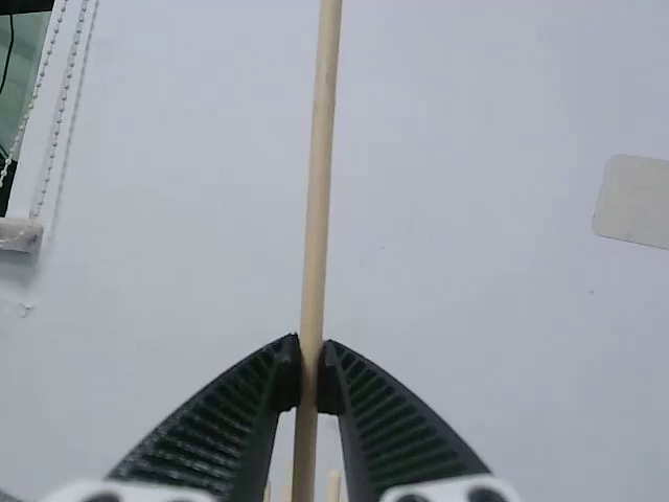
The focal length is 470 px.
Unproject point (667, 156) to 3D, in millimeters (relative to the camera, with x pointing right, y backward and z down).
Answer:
(206, -289, -54)

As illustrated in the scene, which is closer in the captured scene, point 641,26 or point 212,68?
point 641,26

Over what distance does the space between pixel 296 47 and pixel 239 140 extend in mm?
83

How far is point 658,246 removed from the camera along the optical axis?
0.940 ft

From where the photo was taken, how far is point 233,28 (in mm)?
380

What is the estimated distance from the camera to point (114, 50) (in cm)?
40.3

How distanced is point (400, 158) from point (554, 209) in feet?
0.35

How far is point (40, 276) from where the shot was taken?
0.40 metres

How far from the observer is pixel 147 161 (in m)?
0.39

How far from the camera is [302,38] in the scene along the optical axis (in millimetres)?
365

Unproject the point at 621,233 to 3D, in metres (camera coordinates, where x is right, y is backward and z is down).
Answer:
(0.180, -0.293, -0.007)

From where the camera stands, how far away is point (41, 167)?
0.41m

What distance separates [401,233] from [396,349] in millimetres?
81

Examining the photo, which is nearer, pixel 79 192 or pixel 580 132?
pixel 580 132

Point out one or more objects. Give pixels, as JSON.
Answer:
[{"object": "bead chain", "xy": [62, 96]}]

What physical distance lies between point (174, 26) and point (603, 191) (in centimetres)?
34.6

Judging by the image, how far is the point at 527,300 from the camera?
0.31 metres

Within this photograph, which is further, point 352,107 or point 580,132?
point 352,107
